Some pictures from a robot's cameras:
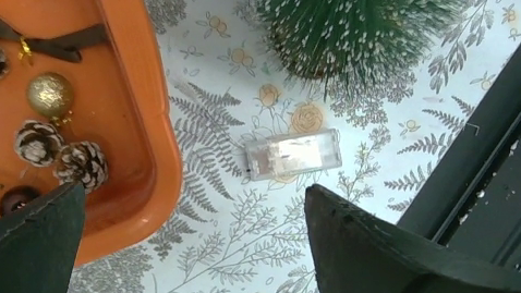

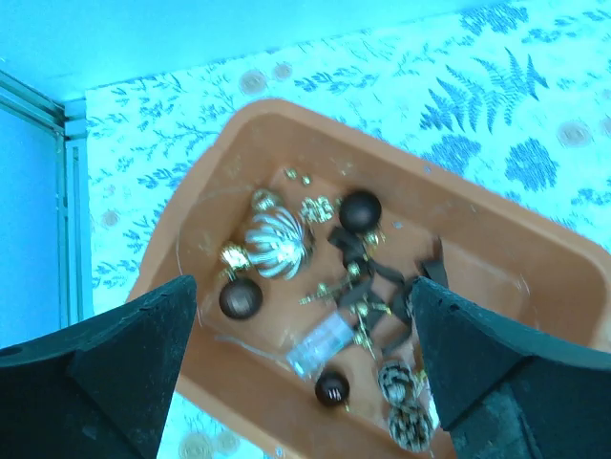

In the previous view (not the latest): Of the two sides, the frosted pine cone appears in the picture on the left.
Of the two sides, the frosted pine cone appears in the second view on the right.
